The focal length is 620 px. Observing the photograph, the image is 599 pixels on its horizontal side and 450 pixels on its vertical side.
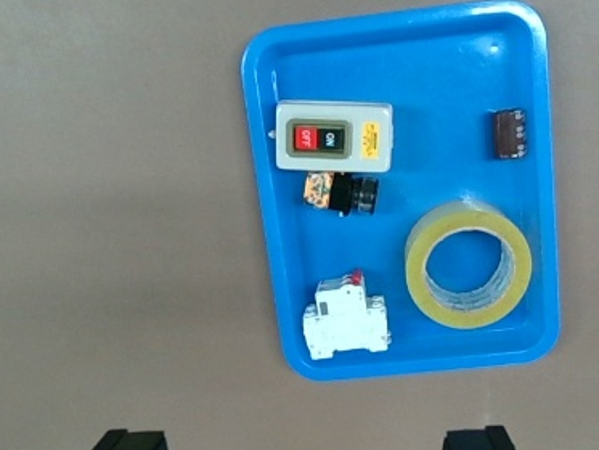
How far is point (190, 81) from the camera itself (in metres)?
0.582

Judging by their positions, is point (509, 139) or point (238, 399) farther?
point (238, 399)

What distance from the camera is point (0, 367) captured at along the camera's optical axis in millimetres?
677

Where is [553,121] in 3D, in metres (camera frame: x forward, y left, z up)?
(0.551, -0.231, 0.095)

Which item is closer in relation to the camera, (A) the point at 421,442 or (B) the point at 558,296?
(B) the point at 558,296

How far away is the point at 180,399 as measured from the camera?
66.1 cm

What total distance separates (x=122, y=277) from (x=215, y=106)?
196mm

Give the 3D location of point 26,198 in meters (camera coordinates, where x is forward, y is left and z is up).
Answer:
(0.629, 0.266, 0.026)

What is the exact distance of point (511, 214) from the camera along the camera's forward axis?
574mm

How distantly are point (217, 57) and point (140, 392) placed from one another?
13.91 inches

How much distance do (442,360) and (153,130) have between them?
0.350 m

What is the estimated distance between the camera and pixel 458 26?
1.745 ft

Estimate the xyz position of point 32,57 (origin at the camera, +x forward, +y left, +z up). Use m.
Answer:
(0.595, 0.247, 0.156)

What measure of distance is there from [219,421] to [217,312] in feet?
0.403

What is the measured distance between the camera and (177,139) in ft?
1.957

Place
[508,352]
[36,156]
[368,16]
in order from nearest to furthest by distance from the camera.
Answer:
[368,16] → [508,352] → [36,156]

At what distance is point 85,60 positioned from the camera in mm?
590

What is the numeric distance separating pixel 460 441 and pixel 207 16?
0.475 m

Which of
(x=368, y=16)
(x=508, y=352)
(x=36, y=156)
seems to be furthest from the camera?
(x=36, y=156)

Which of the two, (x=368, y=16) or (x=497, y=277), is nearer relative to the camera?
(x=368, y=16)

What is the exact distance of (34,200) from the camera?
2.061ft

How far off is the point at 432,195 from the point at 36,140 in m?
0.382

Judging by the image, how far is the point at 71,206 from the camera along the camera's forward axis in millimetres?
625
